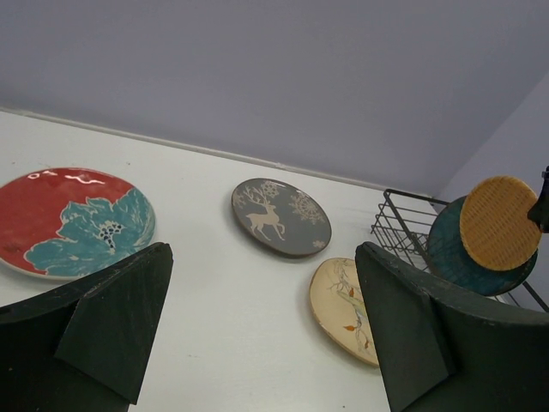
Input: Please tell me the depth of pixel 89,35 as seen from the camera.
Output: Close to 573mm.
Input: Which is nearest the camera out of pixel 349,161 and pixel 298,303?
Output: Pretty sure it's pixel 298,303.
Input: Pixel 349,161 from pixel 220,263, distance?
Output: I get 507mm.
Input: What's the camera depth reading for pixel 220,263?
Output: The camera is 536mm from pixel 220,263.
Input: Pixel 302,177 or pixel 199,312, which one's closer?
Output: Pixel 199,312 is in front.
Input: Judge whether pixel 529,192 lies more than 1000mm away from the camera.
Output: No.
